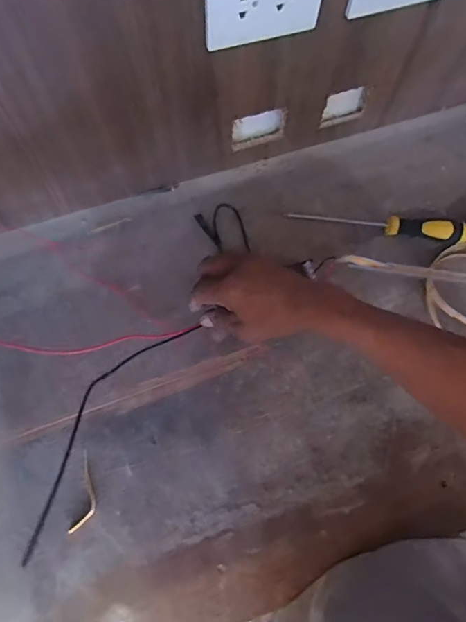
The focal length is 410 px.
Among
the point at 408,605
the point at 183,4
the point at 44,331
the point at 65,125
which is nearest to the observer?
the point at 408,605

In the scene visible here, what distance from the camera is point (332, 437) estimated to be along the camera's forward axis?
19.58 inches

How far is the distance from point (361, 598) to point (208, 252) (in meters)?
0.415

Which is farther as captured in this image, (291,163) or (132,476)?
(291,163)

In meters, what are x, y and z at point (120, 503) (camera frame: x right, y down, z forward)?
(-0.126, 0.216, 0.471)

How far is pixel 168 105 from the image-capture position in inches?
18.51

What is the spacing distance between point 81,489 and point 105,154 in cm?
40.1

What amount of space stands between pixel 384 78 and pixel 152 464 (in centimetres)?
57.8

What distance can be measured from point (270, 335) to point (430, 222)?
0.314 meters

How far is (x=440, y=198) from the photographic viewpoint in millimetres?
613

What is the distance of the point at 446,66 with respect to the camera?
566 millimetres

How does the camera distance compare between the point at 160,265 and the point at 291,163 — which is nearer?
the point at 160,265

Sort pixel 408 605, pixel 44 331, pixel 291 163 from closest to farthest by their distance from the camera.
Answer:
pixel 408 605 < pixel 44 331 < pixel 291 163

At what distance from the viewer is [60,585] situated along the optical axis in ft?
1.448

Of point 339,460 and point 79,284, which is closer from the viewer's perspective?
point 339,460

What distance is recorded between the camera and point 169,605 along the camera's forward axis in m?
0.441

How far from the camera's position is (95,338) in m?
0.523

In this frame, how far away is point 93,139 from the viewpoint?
483 millimetres

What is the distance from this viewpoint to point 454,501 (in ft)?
1.567

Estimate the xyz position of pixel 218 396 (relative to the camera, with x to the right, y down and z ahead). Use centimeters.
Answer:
(-1.8, 10.4, 50.9)

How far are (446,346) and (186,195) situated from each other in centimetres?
39.9

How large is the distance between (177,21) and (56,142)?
7.48 inches

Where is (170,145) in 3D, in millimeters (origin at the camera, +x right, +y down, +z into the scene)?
(-82, -219, 534)
